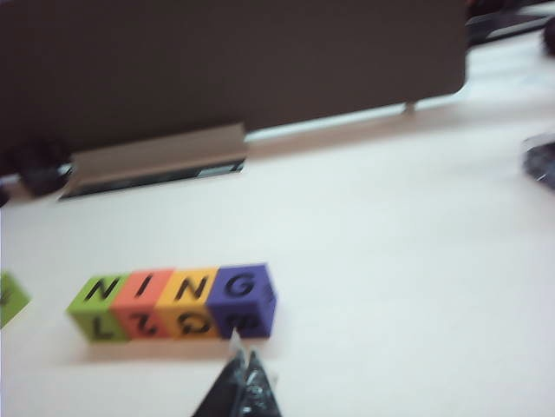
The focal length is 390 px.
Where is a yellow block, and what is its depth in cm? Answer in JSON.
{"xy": [184, 313], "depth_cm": 36.8}
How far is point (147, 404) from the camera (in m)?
0.340
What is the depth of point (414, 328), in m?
0.345
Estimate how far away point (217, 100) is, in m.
0.751
